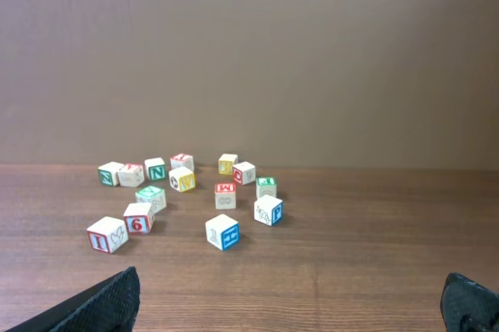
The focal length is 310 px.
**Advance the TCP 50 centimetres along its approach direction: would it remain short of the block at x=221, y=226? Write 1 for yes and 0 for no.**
0

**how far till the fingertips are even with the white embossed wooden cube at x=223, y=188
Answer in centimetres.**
I'd say 35.8 centimetres.

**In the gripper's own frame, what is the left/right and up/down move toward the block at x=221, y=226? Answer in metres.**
It's 0.088 metres left and 0.153 metres down.

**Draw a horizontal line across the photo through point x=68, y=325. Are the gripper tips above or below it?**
In the photo, the gripper tips are above point x=68, y=325.

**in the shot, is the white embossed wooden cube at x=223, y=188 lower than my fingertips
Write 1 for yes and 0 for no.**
0.

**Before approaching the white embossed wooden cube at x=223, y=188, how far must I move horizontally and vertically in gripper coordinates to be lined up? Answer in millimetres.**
You'd move 106 millimetres left and 152 millimetres down.

